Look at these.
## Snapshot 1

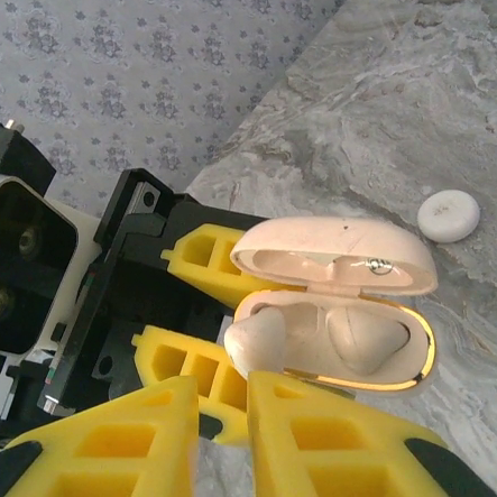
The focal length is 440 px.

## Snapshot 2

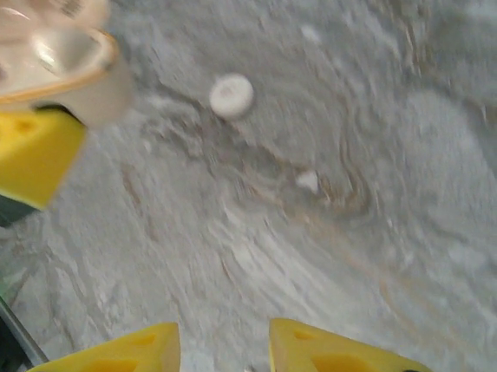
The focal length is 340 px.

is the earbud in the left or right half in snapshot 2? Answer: left
